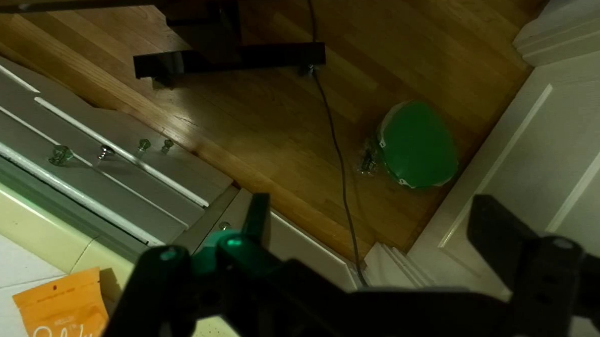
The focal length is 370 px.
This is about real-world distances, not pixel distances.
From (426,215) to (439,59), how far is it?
60.1cm

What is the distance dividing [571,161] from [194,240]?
0.940m

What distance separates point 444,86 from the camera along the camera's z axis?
1.404 meters

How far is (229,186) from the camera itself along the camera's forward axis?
1.327 m

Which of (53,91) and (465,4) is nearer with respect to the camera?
(53,91)

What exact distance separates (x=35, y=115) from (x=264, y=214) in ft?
2.793

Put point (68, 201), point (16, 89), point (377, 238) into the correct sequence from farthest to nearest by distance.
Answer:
point (377, 238)
point (16, 89)
point (68, 201)

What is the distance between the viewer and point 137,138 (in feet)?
3.594

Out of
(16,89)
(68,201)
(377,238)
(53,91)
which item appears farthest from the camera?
(377,238)

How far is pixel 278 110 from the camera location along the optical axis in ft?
4.590

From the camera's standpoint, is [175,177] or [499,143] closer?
[175,177]

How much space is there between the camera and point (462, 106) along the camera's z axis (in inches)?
55.72

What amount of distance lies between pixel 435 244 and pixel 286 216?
55.5 centimetres

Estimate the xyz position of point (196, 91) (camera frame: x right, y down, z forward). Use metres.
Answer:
(-0.389, -0.290, 1.388)

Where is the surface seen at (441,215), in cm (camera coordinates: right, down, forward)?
(53.4, 17.9, 139.5)

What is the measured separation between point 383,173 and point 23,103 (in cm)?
113.4

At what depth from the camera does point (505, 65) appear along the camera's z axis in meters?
1.402

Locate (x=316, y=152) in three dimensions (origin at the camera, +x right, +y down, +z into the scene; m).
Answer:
(0.065, -0.060, 1.421)

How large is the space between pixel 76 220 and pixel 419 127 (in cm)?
107.0

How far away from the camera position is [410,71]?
139.2 centimetres

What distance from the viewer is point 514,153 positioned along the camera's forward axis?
119.9cm

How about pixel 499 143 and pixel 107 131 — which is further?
pixel 499 143

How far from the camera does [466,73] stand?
1.401 m
